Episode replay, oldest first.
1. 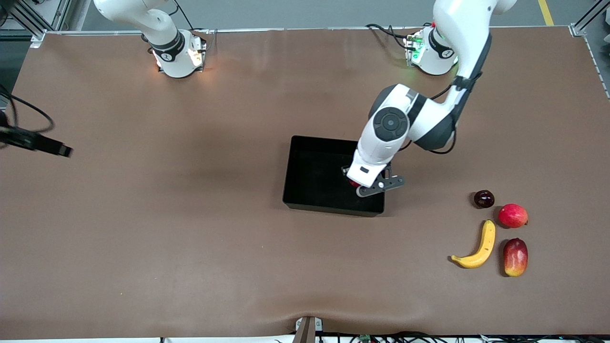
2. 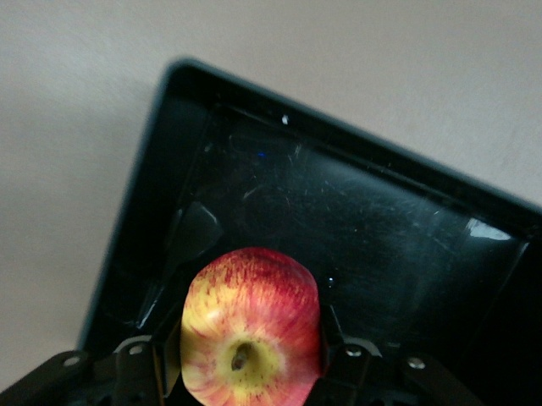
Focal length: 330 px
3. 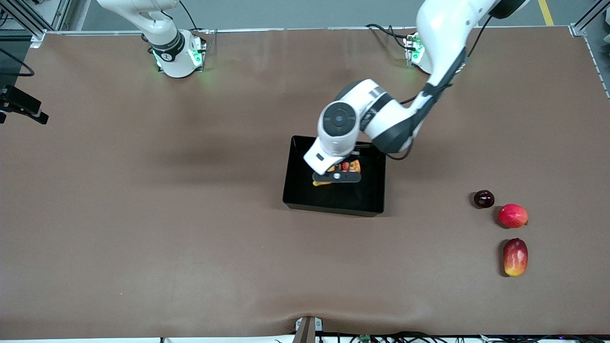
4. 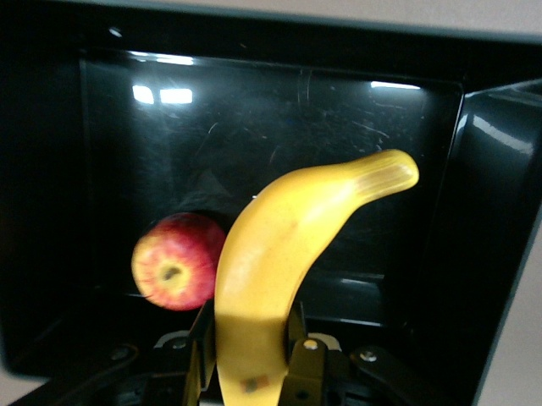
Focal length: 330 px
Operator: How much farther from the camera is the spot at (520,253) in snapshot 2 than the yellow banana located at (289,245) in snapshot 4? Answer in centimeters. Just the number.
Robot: 16.0
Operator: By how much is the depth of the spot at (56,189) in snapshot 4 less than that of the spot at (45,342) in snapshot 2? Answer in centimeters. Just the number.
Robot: 5.6
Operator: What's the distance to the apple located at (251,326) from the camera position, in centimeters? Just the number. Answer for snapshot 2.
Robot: 12.7
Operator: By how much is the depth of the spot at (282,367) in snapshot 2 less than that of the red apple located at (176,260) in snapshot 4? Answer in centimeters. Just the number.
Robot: 10.3
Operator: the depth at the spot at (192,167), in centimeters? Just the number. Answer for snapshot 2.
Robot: 27.5
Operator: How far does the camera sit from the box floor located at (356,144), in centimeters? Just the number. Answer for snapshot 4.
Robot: 26.3
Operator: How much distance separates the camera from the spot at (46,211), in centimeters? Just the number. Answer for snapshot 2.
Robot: 28.4
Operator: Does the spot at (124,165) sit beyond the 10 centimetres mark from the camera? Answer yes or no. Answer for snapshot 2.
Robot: yes
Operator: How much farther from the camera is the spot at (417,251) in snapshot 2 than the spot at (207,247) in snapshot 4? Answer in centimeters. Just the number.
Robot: 5.0
